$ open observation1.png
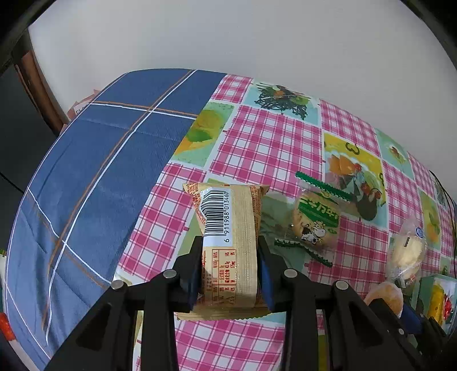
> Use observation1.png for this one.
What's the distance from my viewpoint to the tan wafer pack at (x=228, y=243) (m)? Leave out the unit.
0.093
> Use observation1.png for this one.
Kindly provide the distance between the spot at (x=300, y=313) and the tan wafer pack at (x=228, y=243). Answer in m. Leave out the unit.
0.053
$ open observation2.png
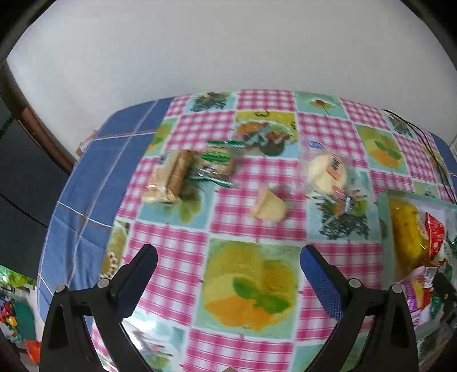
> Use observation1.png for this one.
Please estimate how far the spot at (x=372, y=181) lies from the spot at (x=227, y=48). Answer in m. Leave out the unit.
0.324
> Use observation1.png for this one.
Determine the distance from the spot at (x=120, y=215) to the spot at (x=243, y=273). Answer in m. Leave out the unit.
0.139
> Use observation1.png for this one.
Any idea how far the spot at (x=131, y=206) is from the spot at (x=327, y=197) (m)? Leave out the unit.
0.193
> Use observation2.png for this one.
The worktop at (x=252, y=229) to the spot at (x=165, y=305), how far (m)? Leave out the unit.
0.148
